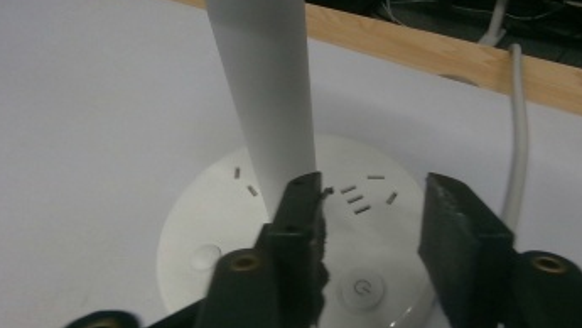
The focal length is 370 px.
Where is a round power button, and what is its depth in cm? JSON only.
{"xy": [360, 283], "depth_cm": 13.5}
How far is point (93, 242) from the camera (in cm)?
18.7
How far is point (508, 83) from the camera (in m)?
0.303
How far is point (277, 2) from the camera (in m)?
0.082
